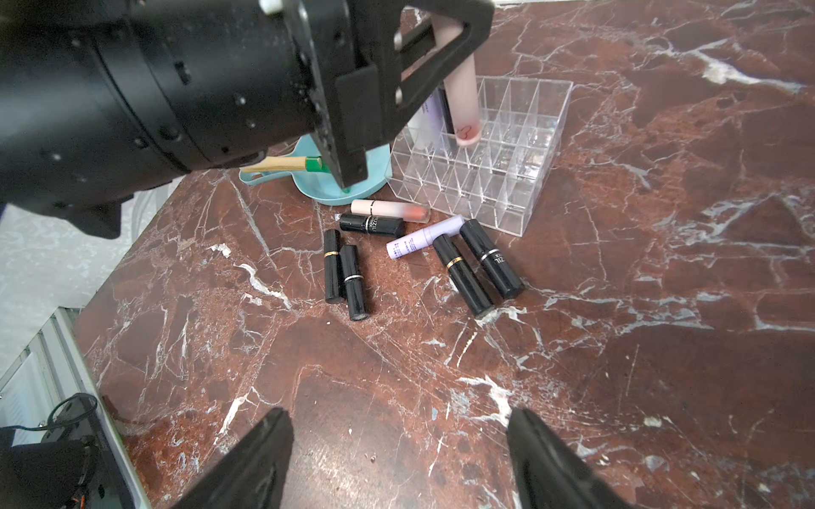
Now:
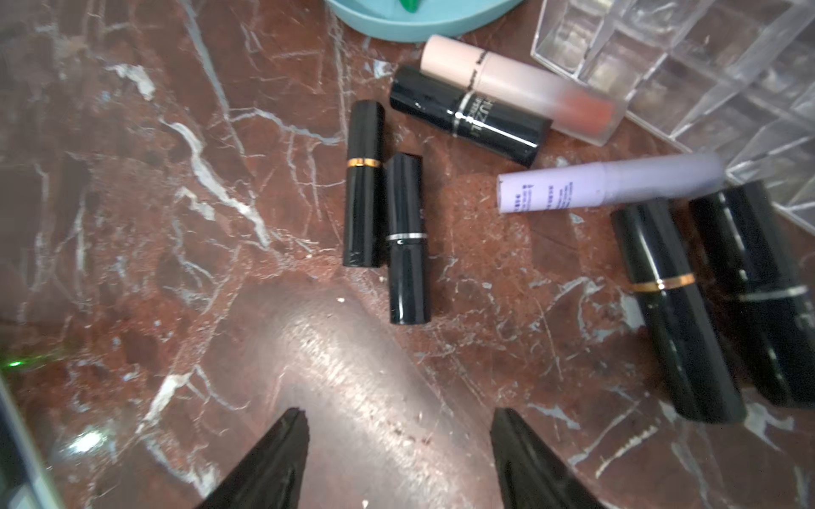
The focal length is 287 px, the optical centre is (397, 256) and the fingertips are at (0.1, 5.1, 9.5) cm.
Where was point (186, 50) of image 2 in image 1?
[247, 231]
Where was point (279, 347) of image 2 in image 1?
[298, 359]
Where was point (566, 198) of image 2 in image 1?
[413, 245]
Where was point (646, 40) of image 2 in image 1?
[434, 183]
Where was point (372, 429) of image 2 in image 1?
[349, 385]
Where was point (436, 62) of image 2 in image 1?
[356, 209]
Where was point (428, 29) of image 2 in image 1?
[353, 198]
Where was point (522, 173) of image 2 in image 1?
[395, 240]
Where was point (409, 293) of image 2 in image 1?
[355, 301]
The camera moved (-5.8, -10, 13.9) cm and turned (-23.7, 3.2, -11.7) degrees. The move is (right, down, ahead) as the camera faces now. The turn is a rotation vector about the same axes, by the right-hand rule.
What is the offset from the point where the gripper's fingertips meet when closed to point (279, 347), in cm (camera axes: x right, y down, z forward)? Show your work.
Match in image 1: (298, 359)
Lens distortion: small
Without the rotation = (298, 359) rotated by (23.7, -3.2, 11.7) degrees = (278, 215)
Shift in y = 215 − 347 = -132 px
Pixels from centre = 215 − 256 = -41 px
Depth = (focal length × move down − pixels from centre × move ahead) ÷ shift = (287 × (-10) − (-41) × 13.9) ÷ (-132) = (-2870 − (-569.9)) ÷ (-132) = -2300.1 ÷ (-132) = 17.4 cm
Right of the camera ≈ -7.2 cm
Down from the camera ≈ 5.1 cm
Offset = (right, down, depth) − fingertips = (-7.2, 5.1, 17.4) − (0.1, 5.1, 9.5) = (-7.3, 0.0, 7.9) cm
Between the fingers? no
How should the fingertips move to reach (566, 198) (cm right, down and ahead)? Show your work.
Match in image 1: (413, 245)
Lens distortion: small
Without the rotation = (413, 245) rotated by (23.7, -3.2, 11.7) degrees = (413, 120)
Shift in x = 413 − 566 = -153 px
Pixels from centre = 413 − 397 = 16 px
Depth = (focal length × move right − pixels from centre × move ahead) ÷ shift = (287 × (-5.8) − 16 × 13.9) ÷ (-153) = (-1664.6 − 222.4) ÷ (-153) = -1887 ÷ (-153) = 12.3 cm
Right of the camera ≈ 7.3 cm
Down from the camera ≈ -2.3 cm
Offset = (right, down, depth) − fingertips = (7.3, -2.3, 12.3) − (0.1, 5.1, 9.5) = (7.2, -7.4, 2.8) cm
Between the fingers? no
